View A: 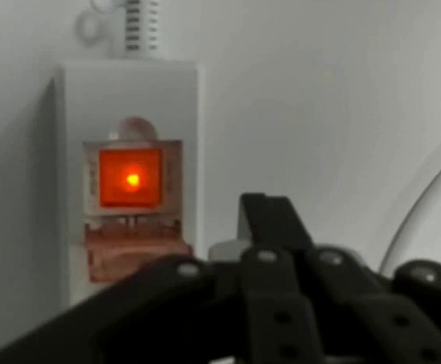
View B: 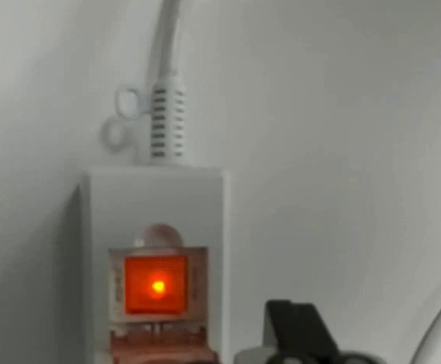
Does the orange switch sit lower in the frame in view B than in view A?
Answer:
yes
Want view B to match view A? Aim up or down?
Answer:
down
